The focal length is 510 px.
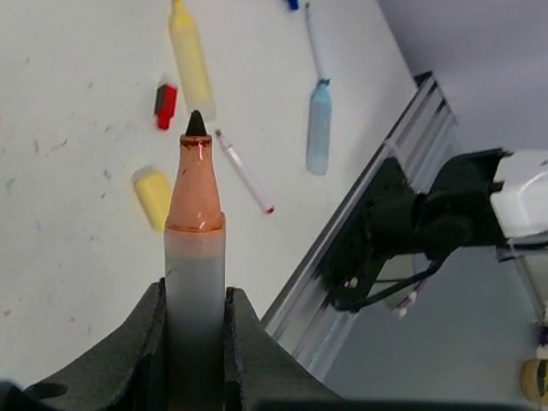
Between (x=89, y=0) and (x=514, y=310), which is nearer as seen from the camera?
(x=89, y=0)

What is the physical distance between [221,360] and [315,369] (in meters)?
0.384

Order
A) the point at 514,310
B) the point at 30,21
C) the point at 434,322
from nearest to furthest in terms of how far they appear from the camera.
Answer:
the point at 30,21 < the point at 434,322 < the point at 514,310

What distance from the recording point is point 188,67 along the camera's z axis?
0.418m

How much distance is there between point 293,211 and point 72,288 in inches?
9.25

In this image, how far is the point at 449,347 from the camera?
68.0cm

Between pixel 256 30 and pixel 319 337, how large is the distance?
29.8 centimetres

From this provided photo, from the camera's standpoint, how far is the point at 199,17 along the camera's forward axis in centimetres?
44.2

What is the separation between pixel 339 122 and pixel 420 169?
173 mm

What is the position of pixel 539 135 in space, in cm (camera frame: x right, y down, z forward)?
(35.8, -9.4, 73.4)

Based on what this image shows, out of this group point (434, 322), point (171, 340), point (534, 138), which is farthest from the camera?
point (534, 138)

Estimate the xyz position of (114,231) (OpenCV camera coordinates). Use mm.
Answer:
(-112, 18, 352)

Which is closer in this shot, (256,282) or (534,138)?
(256,282)

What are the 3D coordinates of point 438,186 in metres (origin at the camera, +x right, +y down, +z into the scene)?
(0.148, -0.016, 0.481)

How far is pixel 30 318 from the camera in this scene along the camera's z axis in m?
0.299

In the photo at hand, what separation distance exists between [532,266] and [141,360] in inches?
39.10

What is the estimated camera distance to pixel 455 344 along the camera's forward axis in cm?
69.6

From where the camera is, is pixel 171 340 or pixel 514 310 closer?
pixel 171 340

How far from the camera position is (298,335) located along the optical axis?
1.556 ft

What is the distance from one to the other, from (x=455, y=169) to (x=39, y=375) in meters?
0.388

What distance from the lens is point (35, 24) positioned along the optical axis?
33.2cm

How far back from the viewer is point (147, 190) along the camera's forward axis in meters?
0.368

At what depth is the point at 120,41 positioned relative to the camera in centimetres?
38.0
